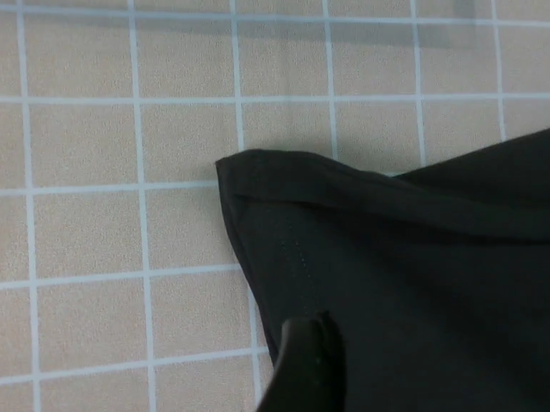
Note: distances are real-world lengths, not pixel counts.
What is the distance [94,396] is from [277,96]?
0.525 ft

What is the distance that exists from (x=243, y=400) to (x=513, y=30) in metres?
0.24

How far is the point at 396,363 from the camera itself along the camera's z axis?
30.7cm

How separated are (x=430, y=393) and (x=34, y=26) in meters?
0.25

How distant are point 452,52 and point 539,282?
127mm

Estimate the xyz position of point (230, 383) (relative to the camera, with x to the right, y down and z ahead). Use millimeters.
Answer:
(-20, 80, 289)

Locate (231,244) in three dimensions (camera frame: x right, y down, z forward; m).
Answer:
(-0.020, 0.018, 0.297)

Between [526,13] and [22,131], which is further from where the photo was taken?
[526,13]

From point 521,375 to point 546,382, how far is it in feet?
0.05

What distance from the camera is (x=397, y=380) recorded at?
0.31 meters

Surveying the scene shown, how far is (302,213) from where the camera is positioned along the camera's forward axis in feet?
1.01

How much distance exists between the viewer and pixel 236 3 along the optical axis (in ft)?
1.02

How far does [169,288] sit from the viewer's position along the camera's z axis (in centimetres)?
28.6

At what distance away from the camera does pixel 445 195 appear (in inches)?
12.93

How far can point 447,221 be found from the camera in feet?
1.06

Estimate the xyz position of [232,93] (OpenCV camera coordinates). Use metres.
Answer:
(-0.020, -0.053, 0.304)

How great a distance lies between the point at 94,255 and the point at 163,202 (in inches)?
1.51

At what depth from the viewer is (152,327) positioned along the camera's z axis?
28.2 cm

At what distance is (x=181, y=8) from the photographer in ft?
0.99

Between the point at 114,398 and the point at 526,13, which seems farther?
the point at 526,13
